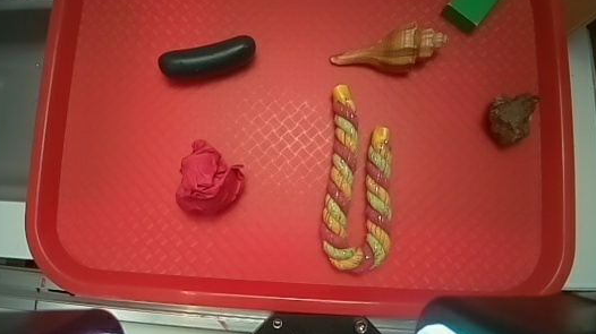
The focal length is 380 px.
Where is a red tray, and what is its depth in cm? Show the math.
Location: (291, 282)
Endpoints: (40, 101), (571, 134)
Apparent size = sqrt((571 - 40)^2 + (134 - 101)^2) = 532 px
Physical size ≈ 40.9 cm
Distance = focal length * physical size / apparent size = 380 * 40.9 / 532 = 29.2 cm
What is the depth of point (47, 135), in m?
0.281
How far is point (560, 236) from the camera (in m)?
0.262
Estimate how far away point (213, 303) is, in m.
0.267
